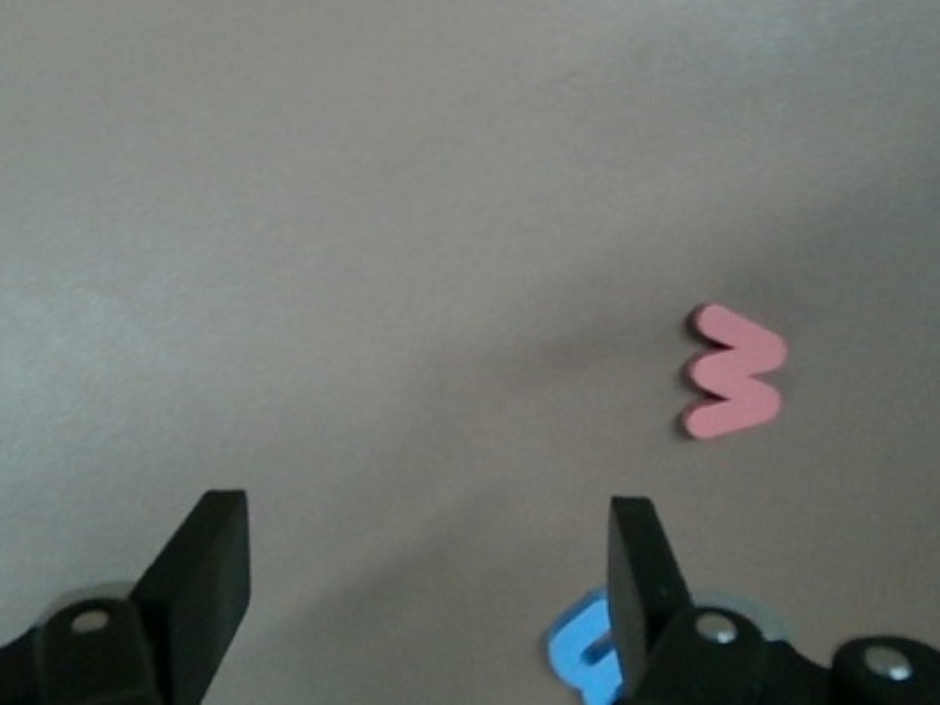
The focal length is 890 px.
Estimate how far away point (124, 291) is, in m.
0.244
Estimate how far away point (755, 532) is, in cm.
24.6
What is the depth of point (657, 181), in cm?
24.3
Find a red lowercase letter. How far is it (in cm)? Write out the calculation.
Position in the image: (735, 369)
Edge pixels: (727, 434), (739, 315)
Apparent span = sqrt((739 - 727)^2 + (434 - 315)^2) = 120 px
Physical span: about 3.2 cm
Depth = focal length * physical span / apparent span = 890 * 3.2 / 120 = 23.7 cm
